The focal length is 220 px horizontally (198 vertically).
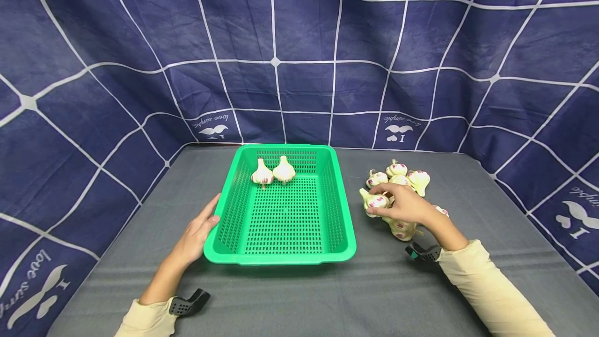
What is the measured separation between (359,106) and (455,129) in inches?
13.33

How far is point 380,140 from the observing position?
73.9 cm

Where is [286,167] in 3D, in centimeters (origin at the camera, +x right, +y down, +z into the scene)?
(-4.6, -0.4, 57.6)

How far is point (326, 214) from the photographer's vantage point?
0.52m

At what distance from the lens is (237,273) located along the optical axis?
43.3 centimetres

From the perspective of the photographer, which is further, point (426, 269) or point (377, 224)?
point (377, 224)

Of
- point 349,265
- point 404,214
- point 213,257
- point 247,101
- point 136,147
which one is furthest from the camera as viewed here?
point 247,101

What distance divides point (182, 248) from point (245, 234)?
144mm

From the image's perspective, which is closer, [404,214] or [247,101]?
[404,214]

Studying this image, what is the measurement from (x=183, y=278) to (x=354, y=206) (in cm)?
42.8

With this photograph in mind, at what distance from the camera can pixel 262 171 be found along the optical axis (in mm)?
587

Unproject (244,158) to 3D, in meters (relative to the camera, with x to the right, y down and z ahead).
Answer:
(-0.158, -0.028, 0.571)

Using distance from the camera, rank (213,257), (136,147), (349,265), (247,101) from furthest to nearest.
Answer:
(247,101), (136,147), (349,265), (213,257)

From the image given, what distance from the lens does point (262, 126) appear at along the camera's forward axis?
28.17 inches

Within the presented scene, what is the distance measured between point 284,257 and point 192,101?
524mm

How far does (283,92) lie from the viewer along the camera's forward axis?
1.953 feet

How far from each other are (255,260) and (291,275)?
0.12 meters

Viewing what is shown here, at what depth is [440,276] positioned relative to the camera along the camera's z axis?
1.466 feet

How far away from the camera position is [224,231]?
42.4 cm

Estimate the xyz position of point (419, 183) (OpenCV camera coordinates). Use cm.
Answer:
(32.1, 4.6, 59.4)

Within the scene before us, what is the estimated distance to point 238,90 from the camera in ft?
2.00

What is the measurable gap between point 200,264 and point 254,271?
115 mm

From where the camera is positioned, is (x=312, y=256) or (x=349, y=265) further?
(x=349, y=265)
